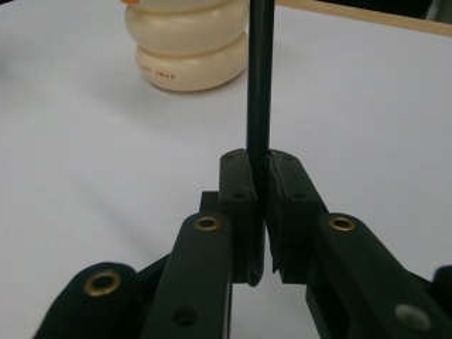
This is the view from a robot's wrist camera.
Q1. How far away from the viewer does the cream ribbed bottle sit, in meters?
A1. That's 0.226 meters.

